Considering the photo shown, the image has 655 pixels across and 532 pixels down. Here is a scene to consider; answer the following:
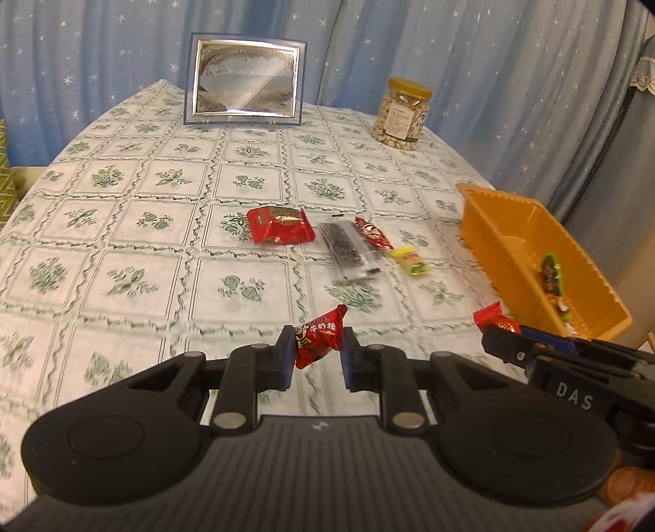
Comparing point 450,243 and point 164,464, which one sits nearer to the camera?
point 164,464

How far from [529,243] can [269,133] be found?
0.497m

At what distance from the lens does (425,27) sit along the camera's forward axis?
62.1 centimetres

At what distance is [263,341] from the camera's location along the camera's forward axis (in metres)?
0.227

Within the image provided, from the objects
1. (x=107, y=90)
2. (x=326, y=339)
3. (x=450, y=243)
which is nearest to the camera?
(x=326, y=339)

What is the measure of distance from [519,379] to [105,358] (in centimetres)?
36.6

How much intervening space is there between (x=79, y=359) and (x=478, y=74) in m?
1.153

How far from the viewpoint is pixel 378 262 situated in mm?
292

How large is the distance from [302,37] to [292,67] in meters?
0.215

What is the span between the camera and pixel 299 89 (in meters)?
0.515

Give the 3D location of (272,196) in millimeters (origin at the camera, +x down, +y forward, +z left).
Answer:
(-78, 371, 58)

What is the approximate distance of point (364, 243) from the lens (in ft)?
1.004

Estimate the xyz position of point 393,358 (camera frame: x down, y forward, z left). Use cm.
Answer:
(3.2, 9.4, -2.4)

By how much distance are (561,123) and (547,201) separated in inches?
14.46

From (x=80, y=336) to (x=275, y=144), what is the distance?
401 millimetres

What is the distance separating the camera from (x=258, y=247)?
11.85 inches

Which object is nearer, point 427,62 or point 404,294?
point 404,294

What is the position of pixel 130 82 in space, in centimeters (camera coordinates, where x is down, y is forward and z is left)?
(-48.6, 61.5, 51.7)

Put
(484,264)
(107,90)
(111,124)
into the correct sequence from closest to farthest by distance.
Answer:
(484,264), (111,124), (107,90)

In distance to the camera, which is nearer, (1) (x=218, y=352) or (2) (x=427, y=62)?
(1) (x=218, y=352)

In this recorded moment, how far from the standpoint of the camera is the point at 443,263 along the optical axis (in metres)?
0.347

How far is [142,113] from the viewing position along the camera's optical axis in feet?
1.624

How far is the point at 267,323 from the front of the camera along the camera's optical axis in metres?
0.240
